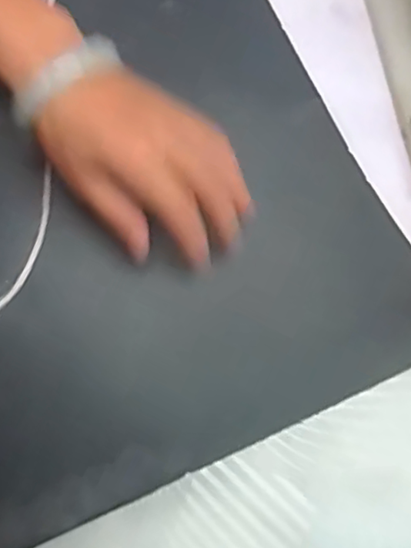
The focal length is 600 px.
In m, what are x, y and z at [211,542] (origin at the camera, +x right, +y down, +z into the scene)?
(0.002, 0.146, 0.344)

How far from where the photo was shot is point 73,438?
36.1 centimetres

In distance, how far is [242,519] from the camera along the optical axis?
347mm

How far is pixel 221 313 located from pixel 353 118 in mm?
181

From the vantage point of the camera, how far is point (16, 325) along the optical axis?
0.382 meters

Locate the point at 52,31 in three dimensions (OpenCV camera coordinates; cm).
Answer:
(-8.6, -13.7, 32.6)

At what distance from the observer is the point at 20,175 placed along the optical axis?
15.94 inches

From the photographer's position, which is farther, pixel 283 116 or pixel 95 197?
pixel 283 116

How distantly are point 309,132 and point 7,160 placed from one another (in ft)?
0.702

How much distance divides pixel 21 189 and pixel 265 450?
0.230 meters

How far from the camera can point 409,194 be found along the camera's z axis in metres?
0.442

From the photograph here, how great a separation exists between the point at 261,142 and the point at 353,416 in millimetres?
194

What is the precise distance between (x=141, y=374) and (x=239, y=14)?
27.5cm

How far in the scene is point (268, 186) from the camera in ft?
1.383

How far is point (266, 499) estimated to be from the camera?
349 millimetres

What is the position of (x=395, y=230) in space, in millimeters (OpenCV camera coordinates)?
(126, -31, 410)

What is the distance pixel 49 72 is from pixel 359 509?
29.6cm

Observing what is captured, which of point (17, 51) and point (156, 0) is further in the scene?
point (156, 0)

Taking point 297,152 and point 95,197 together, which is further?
point 297,152

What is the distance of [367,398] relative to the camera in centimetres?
36.4

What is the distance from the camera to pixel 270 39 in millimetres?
442
